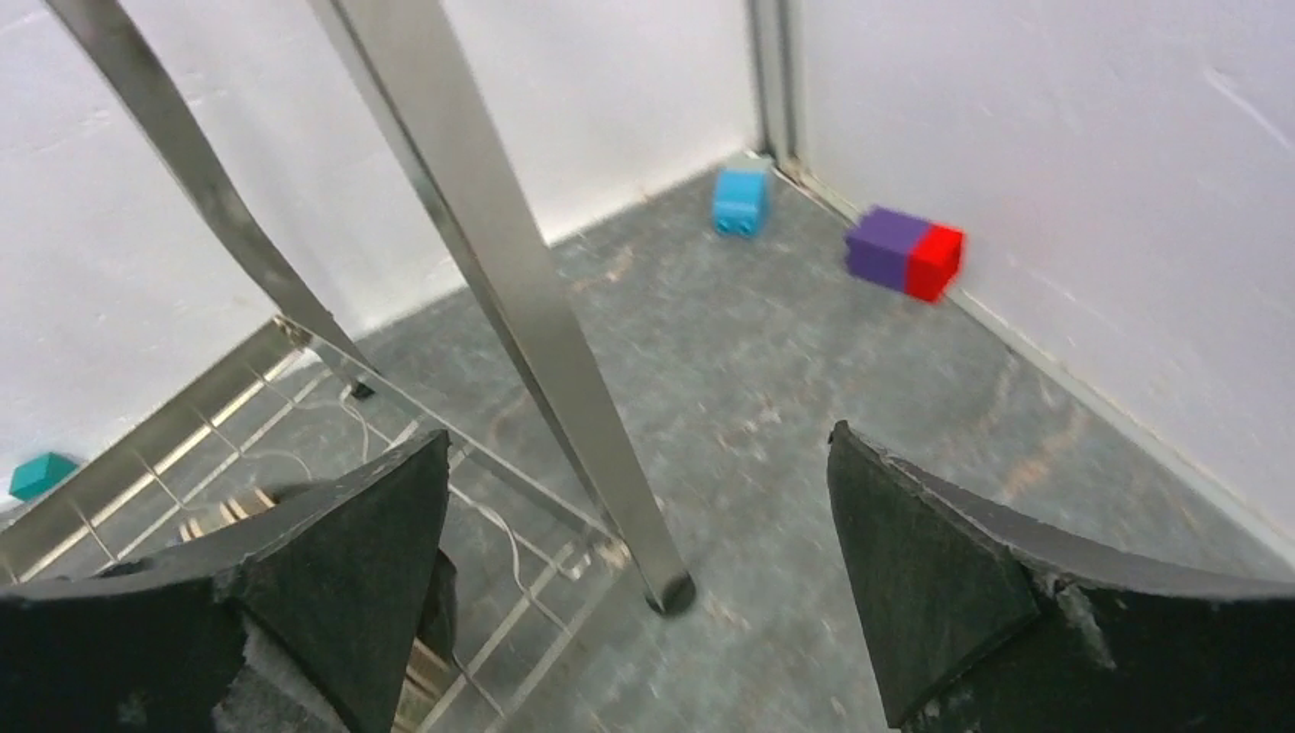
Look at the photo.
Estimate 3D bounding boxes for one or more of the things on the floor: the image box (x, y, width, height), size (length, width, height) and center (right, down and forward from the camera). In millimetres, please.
red block: [904, 224, 60, 78]; [31, 20, 33]; [165, -55, 378] mm
purple block: [846, 208, 86, 84]; [38, 32, 33]; [143, -68, 396] mm

